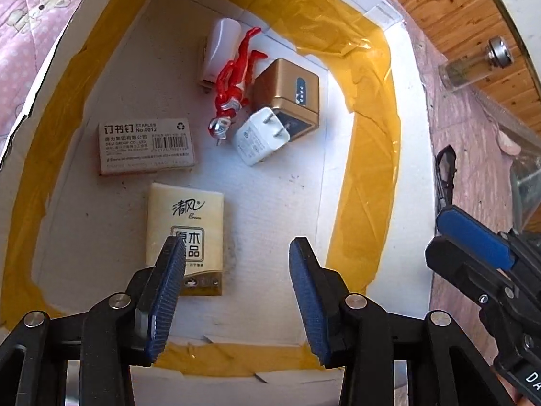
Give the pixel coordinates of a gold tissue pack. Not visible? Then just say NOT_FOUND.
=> (185,220)
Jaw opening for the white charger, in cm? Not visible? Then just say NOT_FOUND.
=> 3.2 cm
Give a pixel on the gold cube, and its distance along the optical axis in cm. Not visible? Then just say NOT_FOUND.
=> (288,98), 22.8 cm
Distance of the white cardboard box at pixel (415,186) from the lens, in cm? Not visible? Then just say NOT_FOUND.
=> 17.6 cm
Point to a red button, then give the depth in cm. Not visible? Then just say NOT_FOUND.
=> NOT_FOUND
